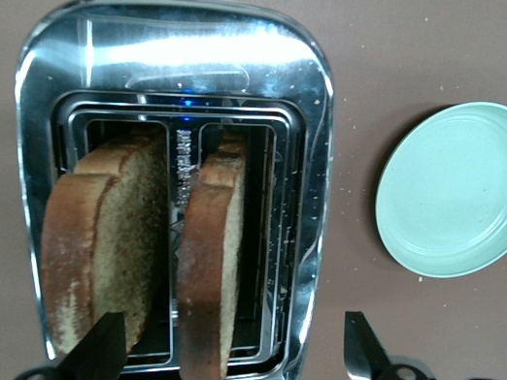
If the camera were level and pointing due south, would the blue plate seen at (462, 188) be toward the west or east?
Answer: west
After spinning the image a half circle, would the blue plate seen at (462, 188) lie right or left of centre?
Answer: left
